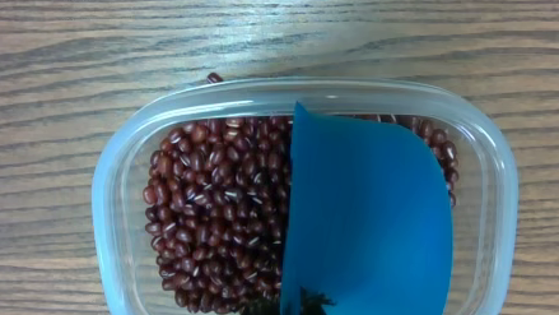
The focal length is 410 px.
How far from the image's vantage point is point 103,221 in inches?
6.12

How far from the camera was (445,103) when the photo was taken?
147mm

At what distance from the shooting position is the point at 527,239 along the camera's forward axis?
0.232m

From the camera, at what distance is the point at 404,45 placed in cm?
21.0

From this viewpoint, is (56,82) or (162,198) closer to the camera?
(162,198)

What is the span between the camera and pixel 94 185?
5.97 inches

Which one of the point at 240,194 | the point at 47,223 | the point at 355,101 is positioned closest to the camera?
the point at 355,101

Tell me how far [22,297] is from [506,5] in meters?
0.311

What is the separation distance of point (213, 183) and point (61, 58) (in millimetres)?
109

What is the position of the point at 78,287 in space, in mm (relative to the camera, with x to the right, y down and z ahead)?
(-117, 76, 241)

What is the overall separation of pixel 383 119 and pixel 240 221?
7.3cm

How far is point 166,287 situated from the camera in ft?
0.600

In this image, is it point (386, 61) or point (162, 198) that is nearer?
point (162, 198)

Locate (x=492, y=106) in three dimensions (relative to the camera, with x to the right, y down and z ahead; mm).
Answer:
(114, -27, 216)

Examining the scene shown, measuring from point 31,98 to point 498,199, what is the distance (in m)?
0.226

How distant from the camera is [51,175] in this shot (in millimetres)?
227

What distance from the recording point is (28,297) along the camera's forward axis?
0.796 feet

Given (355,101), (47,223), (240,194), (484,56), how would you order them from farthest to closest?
(47,223) > (484,56) > (240,194) > (355,101)

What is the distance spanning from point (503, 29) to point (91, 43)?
0.210 m

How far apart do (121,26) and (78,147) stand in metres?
0.068

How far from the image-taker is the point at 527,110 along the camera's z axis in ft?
0.710

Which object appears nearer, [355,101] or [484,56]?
[355,101]

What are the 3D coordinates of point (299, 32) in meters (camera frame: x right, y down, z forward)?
(0.011, -0.063, 0.210)
